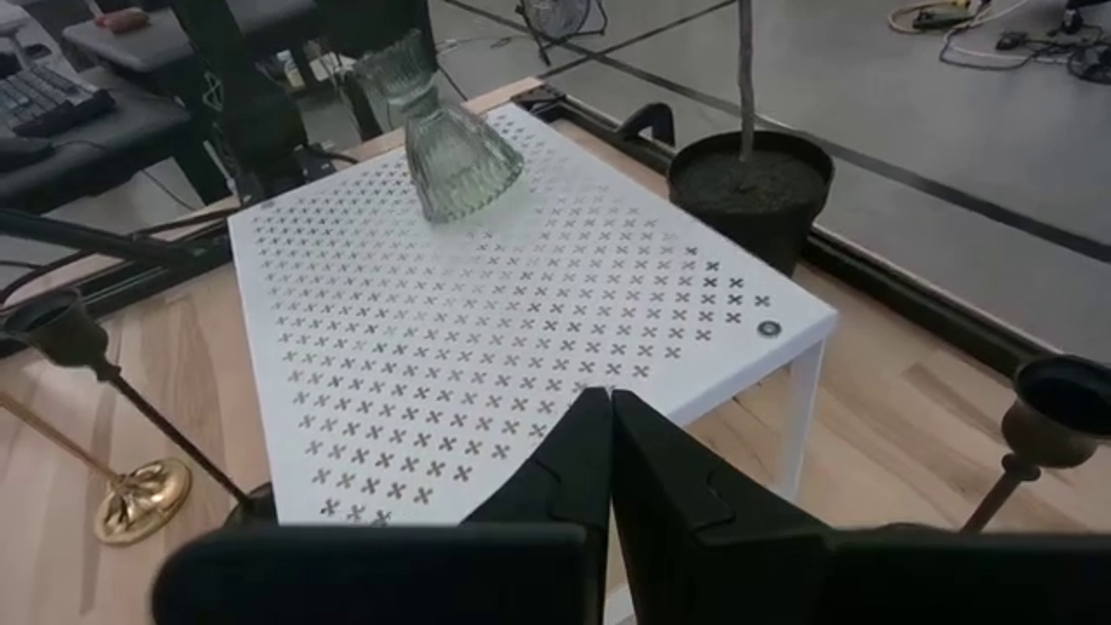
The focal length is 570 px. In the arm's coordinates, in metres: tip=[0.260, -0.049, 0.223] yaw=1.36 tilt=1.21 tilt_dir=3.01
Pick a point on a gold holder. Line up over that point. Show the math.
Gold holder: at (148, 493)
Where the gripper would land: (649, 593)
Error right in the image: about -0.360 m
Error up in the image: about 0.149 m
Image right, in the arm's axes = (cos(yaw), sin(yaw)) = (cos(1.36), sin(1.36)) = (0.209, 0.978)
Image up, in the arm's axes = (-sin(yaw), cos(yaw)) = (-0.978, 0.209)
Move = error right * image right + error up * image up = -0.360 * (0.209, 0.978) + 0.149 * (-0.978, 0.209) = (-0.221, -0.321) m
Goal = tip + move = (0.260, -0.049) + (-0.221, -0.321) = (0.039, -0.370) m
Distance to move = sqrt((-0.221)^2 + (-0.321)^2) = 0.390 m
Lined up to begin with (within 0.02 m)? 0.390 >= 0.02, so no
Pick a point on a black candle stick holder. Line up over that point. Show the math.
Black candle stick holder: at (52, 323)
Where the gripper would land: (649, 593)
Error right in the image: about -0.244 m
Error up in the image: about 0.110 m
Image right, in the arm's axes = (cos(yaw), sin(yaw)) = (cos(1.36), sin(1.36)) = (0.209, 0.978)
Image up, in the arm's axes = (-sin(yaw), cos(yaw)) = (-0.978, 0.209)
Move = error right * image right + error up * image up = -0.244 * (0.209, 0.978) + 0.110 * (-0.978, 0.209) = (-0.159, -0.216) m
Goal = tip + move = (0.260, -0.049) + (-0.159, -0.216) = (0.101, -0.265) m
Distance to move = sqrt((-0.159)^2 + (-0.216)^2) = 0.268 m
Lined up to begin with (within 0.02 m)? 0.268 >= 0.02, so no
